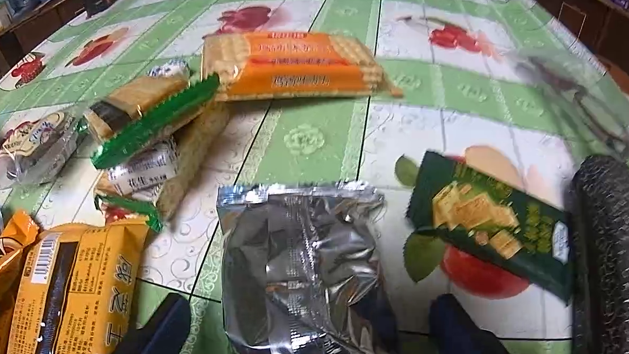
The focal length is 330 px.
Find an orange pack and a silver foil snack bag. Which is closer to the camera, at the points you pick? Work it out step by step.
Orange pack: pixel (261, 63), depth: about 16.6 cm
Silver foil snack bag: pixel (311, 330), depth: about 9.5 cm
Depths: 9.5 < 16.6
Closer: silver foil snack bag
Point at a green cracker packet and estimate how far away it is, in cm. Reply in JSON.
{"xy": [173, 113], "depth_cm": 12.0}
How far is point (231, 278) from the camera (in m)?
0.11
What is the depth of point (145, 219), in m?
0.14
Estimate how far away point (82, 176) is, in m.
0.18
